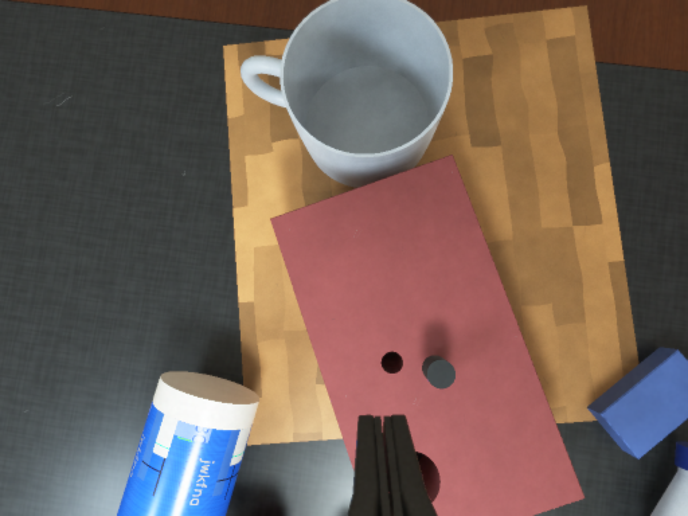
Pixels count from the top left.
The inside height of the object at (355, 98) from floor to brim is 3 inches.
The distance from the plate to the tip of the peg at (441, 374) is 1 inch.
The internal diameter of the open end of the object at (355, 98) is 4 inches.
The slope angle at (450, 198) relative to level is 0°.
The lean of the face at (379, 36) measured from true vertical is 2°.
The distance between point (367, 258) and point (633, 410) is 8 inches.
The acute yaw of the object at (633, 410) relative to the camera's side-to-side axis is 39°.
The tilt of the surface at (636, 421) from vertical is 90°.
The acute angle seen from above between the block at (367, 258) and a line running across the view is 71°.
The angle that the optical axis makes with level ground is 83°.
